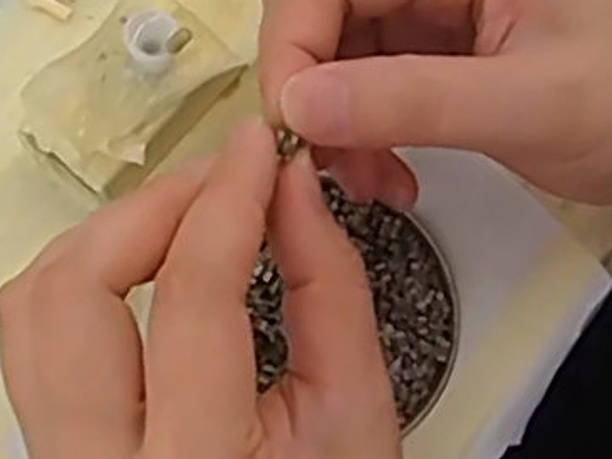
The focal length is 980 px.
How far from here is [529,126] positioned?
0.211 meters

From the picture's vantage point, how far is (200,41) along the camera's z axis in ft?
0.878

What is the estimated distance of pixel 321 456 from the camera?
0.204 meters

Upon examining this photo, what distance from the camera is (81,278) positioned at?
187 millimetres

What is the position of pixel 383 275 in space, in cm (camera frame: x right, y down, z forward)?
(2.1, 1.3, 28.4)

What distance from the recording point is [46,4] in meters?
0.297

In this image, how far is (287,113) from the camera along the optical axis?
0.688 feet

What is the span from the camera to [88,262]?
189 millimetres

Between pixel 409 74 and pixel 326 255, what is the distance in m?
0.042

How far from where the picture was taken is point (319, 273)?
0.209 metres

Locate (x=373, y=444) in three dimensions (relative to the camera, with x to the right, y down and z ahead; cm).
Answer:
(1.4, 4.5, 21.3)

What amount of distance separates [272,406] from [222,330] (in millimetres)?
32

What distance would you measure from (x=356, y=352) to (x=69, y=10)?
0.153 meters

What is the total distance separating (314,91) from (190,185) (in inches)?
1.31

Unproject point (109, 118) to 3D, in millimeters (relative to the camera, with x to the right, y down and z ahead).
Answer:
(-54, -30, 262)

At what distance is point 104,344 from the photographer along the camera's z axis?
0.613ft
